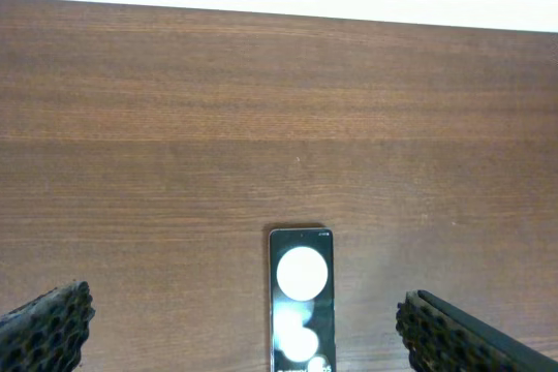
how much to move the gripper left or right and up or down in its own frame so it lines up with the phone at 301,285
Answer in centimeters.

To center the phone at 301,285 on the tool axis, the gripper moves 5.2 centimeters right and 18.3 centimeters down.

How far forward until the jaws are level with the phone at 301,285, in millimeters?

Along the tool axis, the phone at 301,285 sits beyond the tool tip by 207 millimeters.

